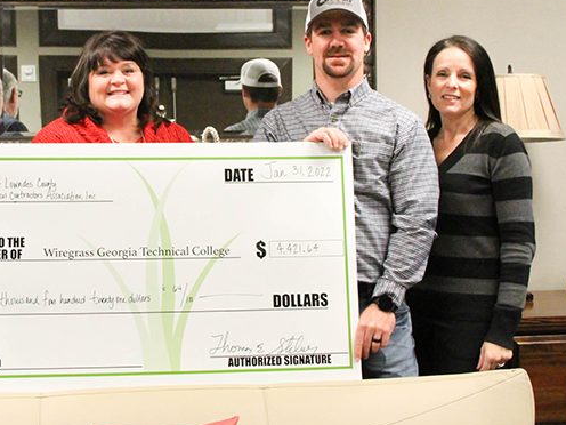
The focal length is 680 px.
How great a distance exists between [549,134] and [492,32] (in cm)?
56

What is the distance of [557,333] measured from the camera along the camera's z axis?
2618 mm

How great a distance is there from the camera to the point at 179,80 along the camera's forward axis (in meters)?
2.82

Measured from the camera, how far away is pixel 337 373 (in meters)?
1.73

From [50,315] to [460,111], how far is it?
1242 millimetres

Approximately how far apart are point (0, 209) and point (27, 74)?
1277 mm

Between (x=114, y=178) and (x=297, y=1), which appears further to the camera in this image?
(x=297, y=1)

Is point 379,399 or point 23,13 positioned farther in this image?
point 23,13

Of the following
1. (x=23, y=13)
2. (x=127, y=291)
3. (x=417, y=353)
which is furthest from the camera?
(x=23, y=13)

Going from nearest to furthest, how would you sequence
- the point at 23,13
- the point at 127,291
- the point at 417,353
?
the point at 127,291 → the point at 417,353 → the point at 23,13

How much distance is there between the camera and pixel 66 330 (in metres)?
1.61

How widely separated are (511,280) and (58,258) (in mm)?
1170

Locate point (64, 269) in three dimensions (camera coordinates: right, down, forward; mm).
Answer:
(-534, 140, 1616)

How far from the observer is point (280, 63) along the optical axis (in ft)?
9.44

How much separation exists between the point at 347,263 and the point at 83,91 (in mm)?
818

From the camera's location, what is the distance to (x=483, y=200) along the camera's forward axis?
1925 millimetres

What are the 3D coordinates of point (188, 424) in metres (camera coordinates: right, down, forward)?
(-0.22, 0.49, 1.59)

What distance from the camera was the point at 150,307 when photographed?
5.39 ft

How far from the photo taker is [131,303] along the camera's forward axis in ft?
5.38

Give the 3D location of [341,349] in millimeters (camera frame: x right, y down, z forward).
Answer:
(140, 336, 1728)

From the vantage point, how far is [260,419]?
163cm

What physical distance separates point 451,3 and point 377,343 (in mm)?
1835

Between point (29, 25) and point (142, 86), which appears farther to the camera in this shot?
point (29, 25)
